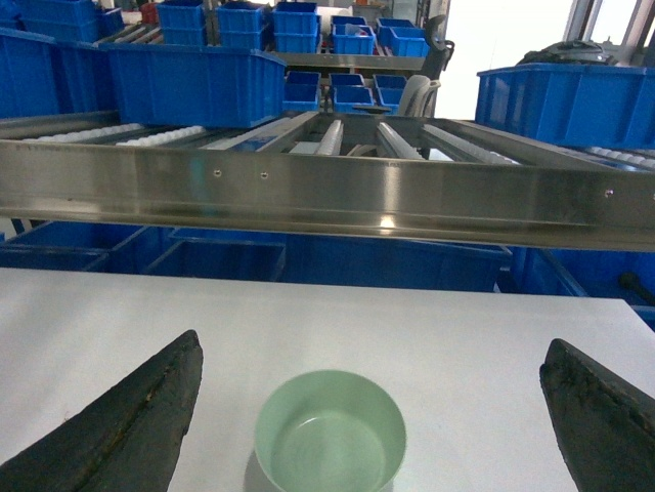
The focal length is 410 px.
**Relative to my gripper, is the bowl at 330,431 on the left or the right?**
My answer: left.

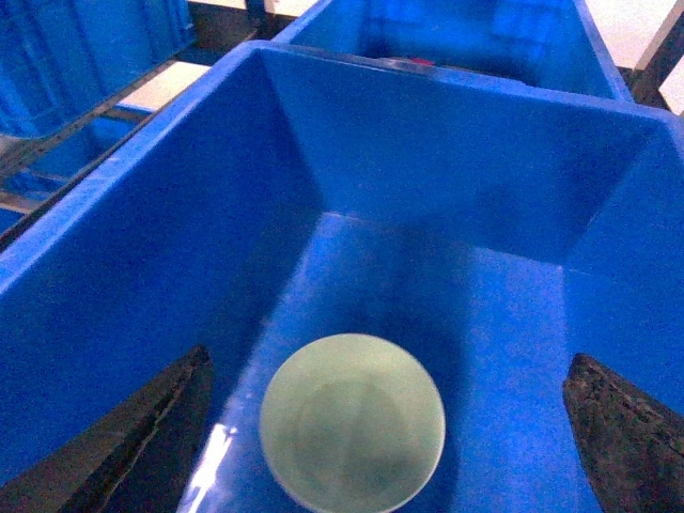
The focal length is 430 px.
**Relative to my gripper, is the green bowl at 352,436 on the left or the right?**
My answer: left.

